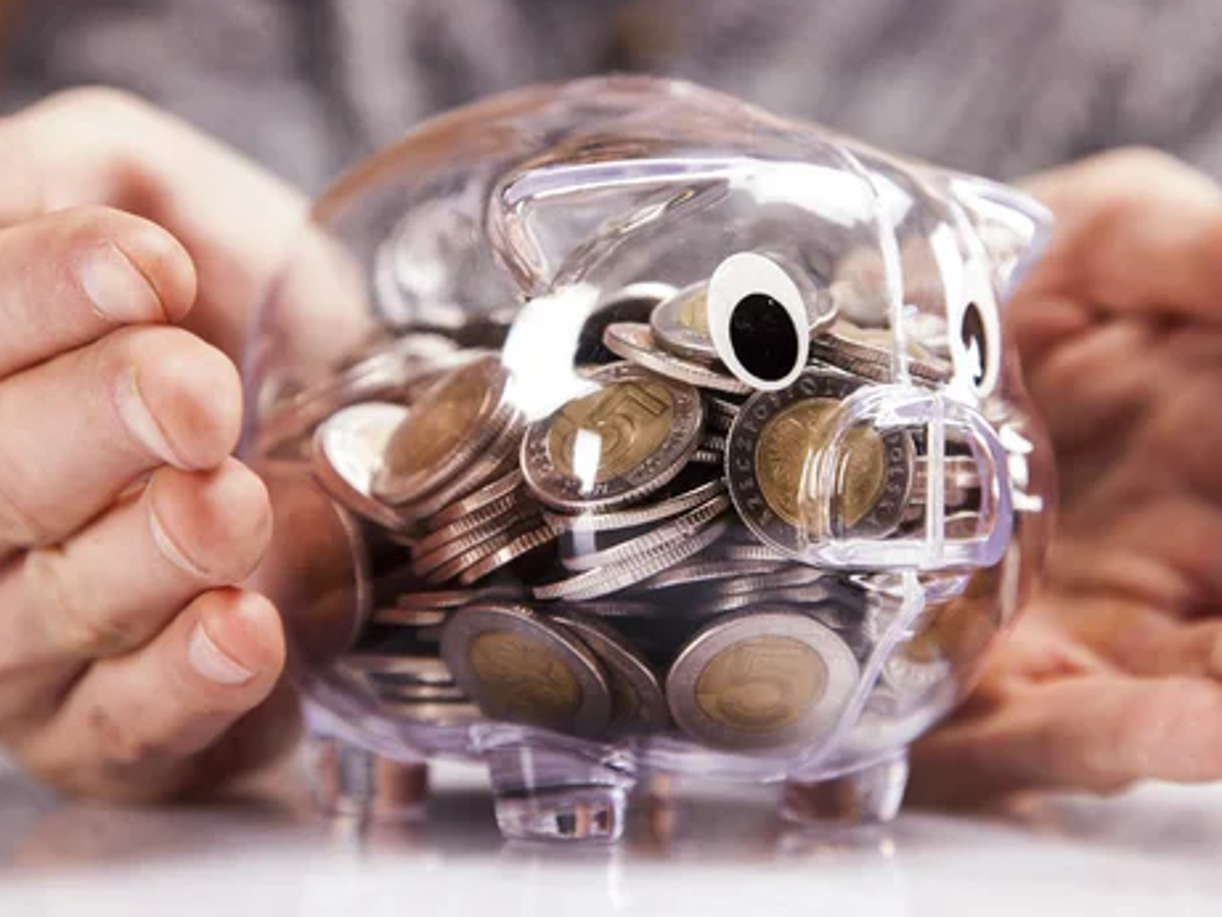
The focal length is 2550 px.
Q: What distance separates the coin at pixel 629,568 from the camera? Report lengths in cm.
A: Roughly 31.1 centimetres
Q: please estimate depth for the piggy bank at pixel 642,451
Report lengths in cm.
A: Roughly 31.1 centimetres
Q: For this image, determine the depth of the spot at 83,610. Report lengths in cm.
A: Roughly 34.8 centimetres
Q: So how far away from us is the silver coin at pixel 762,682 in this picture? Report lengths in cm.
A: Roughly 31.7 centimetres
Q: Need depth of the spot at 701,534 from the camera. Report lengths in cm.
A: Roughly 31.0 centimetres
Q: How far is it from the silver coin at pixel 762,682 over to the coin at pixel 629,568? Report lengths in cm.
A: Roughly 2.3 centimetres
Q: What is the depth value of the spot at 642,226? Report lengths in cm.
A: Roughly 33.4 centimetres
Q: In this picture, how far from the camera is the spot at 107,253? Report lengths in cm.
A: Roughly 31.6 centimetres
